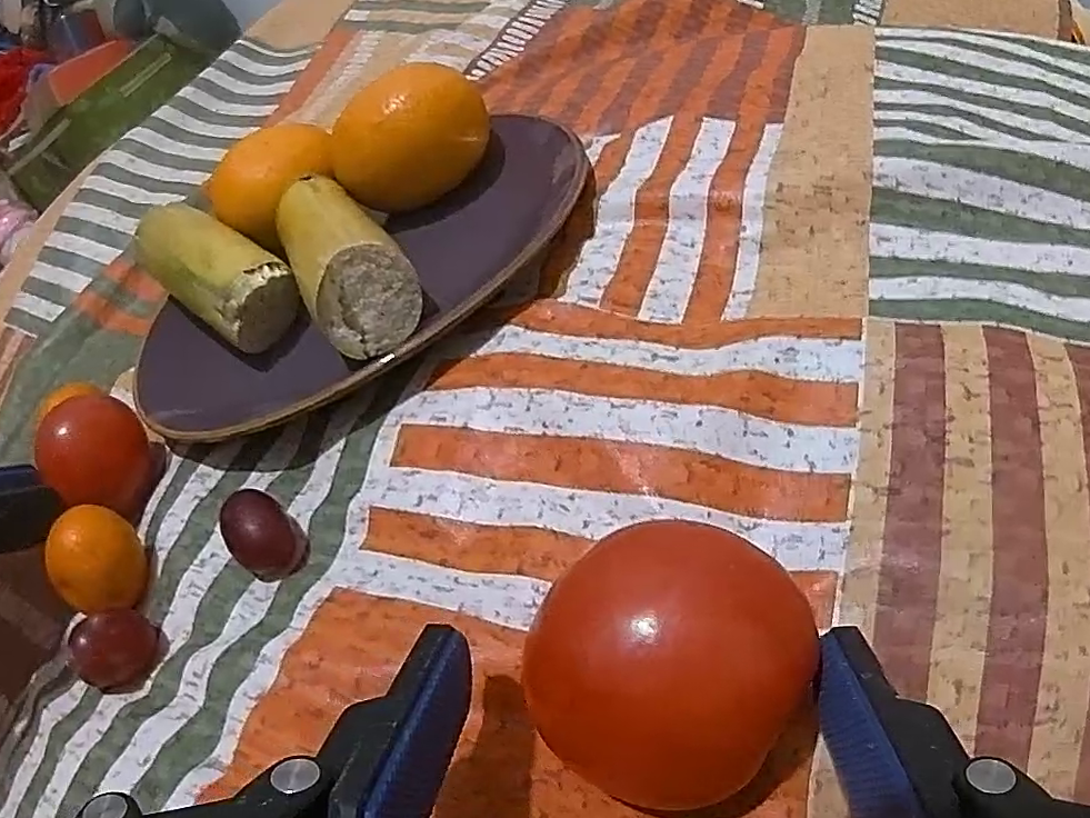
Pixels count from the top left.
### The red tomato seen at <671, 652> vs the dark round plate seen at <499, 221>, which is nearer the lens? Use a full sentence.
In the comparison between the red tomato seen at <671, 652> and the dark round plate seen at <499, 221>, the closer to the camera is the red tomato.

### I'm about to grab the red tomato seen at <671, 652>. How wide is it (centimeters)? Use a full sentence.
The physical width of the red tomato seen at <671, 652> comes out to 4.4 cm.

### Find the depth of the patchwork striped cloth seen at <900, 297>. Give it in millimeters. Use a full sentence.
Relative to the camera, the patchwork striped cloth seen at <900, 297> sits at a depth of 181 mm.

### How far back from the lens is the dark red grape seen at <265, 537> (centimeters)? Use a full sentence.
The depth of the dark red grape seen at <265, 537> is 15.6 cm.

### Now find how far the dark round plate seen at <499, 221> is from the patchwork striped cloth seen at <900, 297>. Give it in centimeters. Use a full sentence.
As the crow flies, the patchwork striped cloth seen at <900, 297> to the dark round plate seen at <499, 221> is 14.0 cm.

